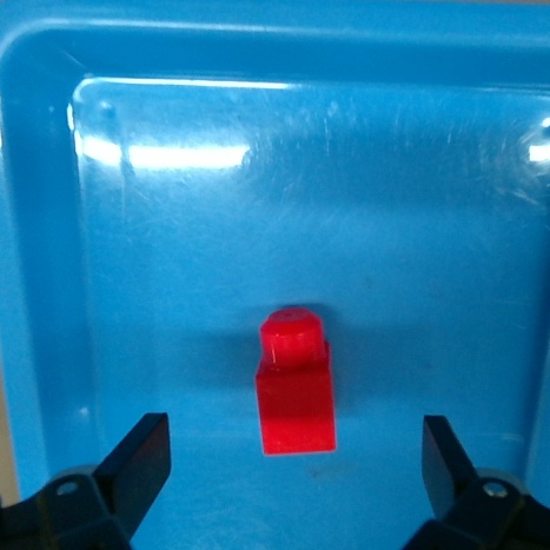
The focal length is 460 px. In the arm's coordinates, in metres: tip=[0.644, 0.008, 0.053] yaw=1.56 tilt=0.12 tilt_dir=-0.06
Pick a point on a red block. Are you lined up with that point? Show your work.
Red block: pixel (292, 379)
Where the gripper would land: (298, 415)
Error right in the picture: about -0.001 m
Error up in the picture: about 0.015 m
Picture right, in the arm's axes = (cos(yaw), sin(yaw)) = (cos(1.56), sin(1.56)) = (0.011, 1.000)
Picture up, in the arm's axes = (-sin(yaw), cos(yaw)) = (-1.000, 0.011)
Move = error right * picture right + error up * picture up = -0.001 * (0.011, 1.000) + 0.015 * (-1.000, 0.011) = (-0.015, -0.001) m
New position = tip + move = (0.644, 0.008) + (-0.015, -0.001) = (0.629, 0.007) m
Length of the move = sqrt((-0.015)^2 + (-0.001)^2) = 0.015 m
Lined up (within 0.02 m)? 0.015 < 0.02, so yes
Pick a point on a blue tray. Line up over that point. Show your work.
Blue tray: pixel (446, 176)
Where the gripper would land: (298, 415)
Error right in the picture: about 0.065 m
Error up in the picture: about 0.094 m
Picture right, in the arm's axes = (cos(yaw), sin(yaw)) = (cos(1.56), sin(1.56)) = (0.011, 1.000)
Picture up, in the arm's axes = (-sin(yaw), cos(yaw)) = (-1.000, 0.011)
Move = error right * picture right + error up * picture up = 0.065 * (0.011, 1.000) + 0.094 * (-1.000, 0.011) = (-0.093, 0.066) m
New position = tip + move = (0.644, 0.008) + (-0.093, 0.066) = (0.551, 0.074) m
Length of the move = sqrt((-0.093)^2 + 0.066^2) = 0.114 m
Lined up before moving (within 0.02 m)? 0.114 >= 0.02, so no
